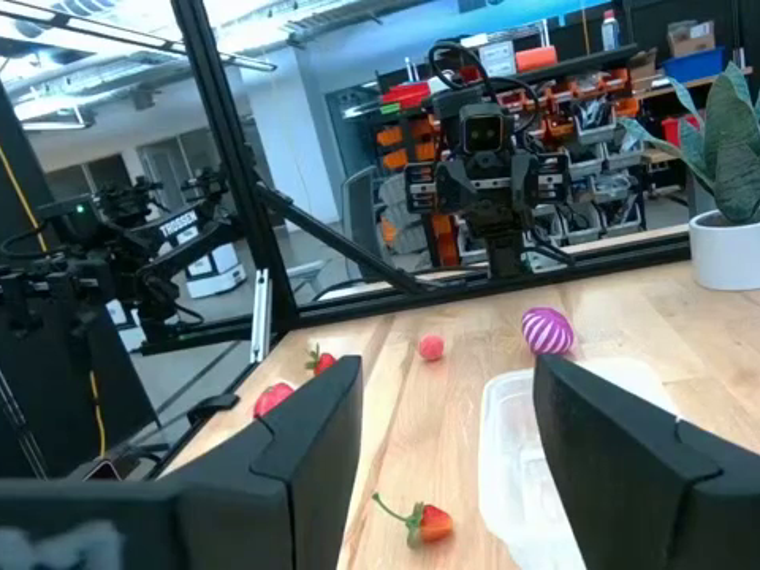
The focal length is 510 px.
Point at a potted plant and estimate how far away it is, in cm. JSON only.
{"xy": [738, 231], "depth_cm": 54.9}
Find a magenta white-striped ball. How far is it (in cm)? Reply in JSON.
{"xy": [548, 334], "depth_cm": 51.3}
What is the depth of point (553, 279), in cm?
74.3
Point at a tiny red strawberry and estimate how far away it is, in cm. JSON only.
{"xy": [429, 521], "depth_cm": 32.8}
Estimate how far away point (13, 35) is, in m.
3.779
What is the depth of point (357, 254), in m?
0.777
